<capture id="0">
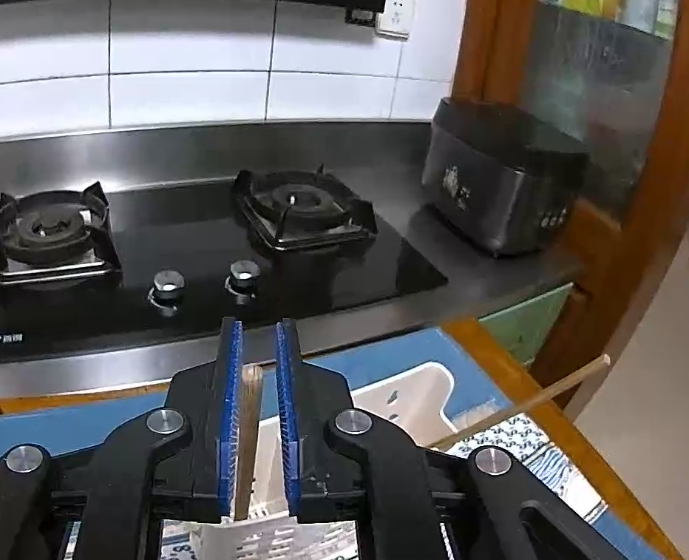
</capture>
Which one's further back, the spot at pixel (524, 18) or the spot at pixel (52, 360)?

The spot at pixel (524, 18)

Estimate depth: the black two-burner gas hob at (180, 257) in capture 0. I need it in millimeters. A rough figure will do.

666 millimetres

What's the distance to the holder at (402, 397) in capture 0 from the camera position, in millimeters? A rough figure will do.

335 millimetres

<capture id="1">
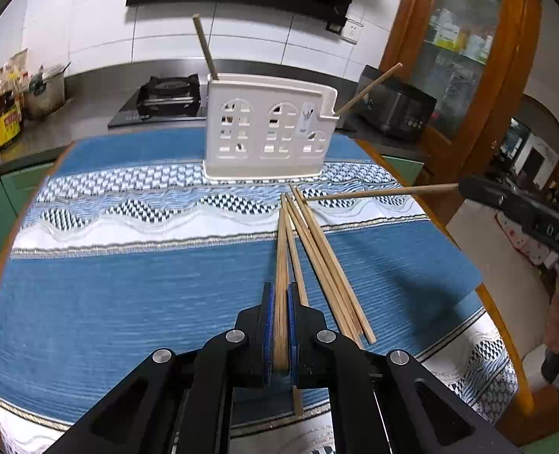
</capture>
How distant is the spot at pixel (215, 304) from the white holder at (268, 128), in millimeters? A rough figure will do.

224 millimetres

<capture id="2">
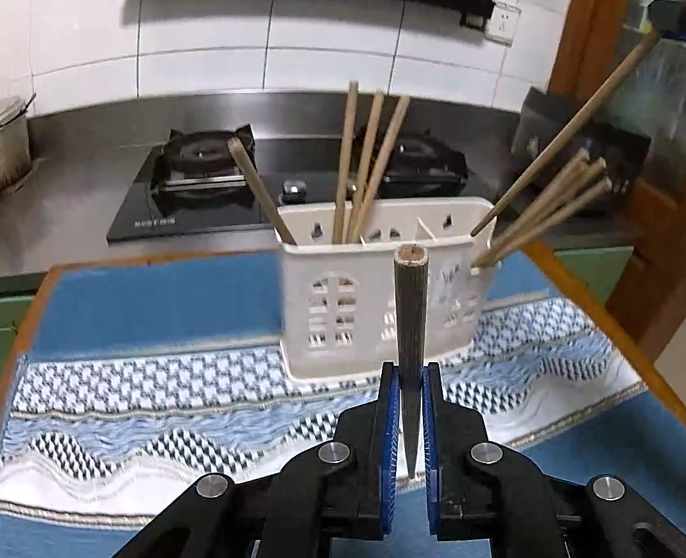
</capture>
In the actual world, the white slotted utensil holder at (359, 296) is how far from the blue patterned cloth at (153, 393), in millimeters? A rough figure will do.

209 millimetres

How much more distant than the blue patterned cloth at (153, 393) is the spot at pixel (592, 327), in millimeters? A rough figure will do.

98 millimetres

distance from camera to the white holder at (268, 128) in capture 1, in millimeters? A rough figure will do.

295 millimetres

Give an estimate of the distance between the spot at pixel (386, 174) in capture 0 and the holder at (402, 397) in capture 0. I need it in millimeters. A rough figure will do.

820 millimetres

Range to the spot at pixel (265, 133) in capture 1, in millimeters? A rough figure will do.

298 millimetres

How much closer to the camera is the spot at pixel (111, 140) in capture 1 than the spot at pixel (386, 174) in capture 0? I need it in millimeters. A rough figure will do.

700 millimetres

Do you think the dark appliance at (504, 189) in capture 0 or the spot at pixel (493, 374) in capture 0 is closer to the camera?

The spot at pixel (493, 374) in capture 0

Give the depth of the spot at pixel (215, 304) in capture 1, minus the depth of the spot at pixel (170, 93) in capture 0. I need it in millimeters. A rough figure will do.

-581 millimetres

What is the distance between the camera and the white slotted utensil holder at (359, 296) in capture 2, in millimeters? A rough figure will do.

299 millimetres

